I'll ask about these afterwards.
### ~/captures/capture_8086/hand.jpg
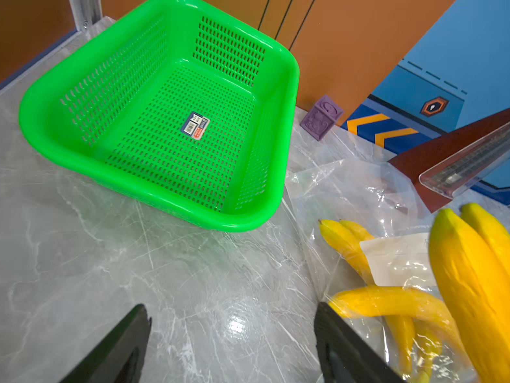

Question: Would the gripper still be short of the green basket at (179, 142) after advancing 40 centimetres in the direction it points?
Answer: No.

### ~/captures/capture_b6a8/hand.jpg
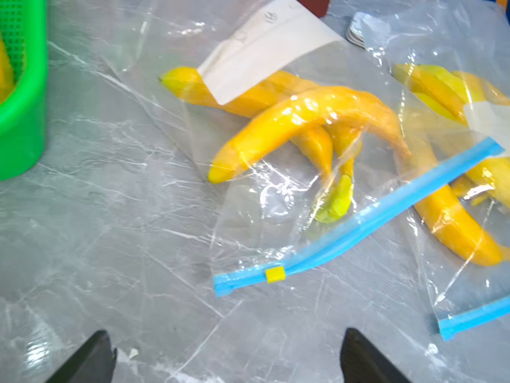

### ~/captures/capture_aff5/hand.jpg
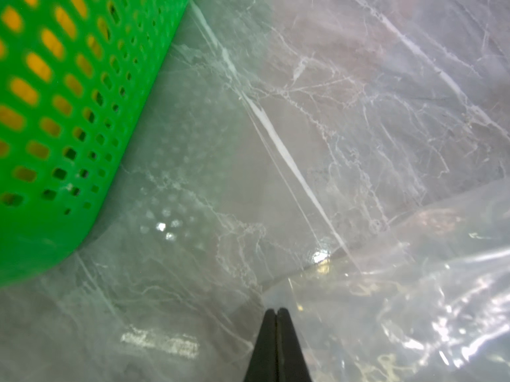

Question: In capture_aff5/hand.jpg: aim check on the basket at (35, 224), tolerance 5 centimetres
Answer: No.

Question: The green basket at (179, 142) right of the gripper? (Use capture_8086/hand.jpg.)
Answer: No.

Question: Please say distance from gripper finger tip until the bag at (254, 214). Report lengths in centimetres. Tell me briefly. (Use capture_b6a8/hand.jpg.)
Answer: roughly 18.4 centimetres

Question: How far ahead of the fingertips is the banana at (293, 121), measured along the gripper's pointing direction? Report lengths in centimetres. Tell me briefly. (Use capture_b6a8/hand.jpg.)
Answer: It's 19.9 centimetres.

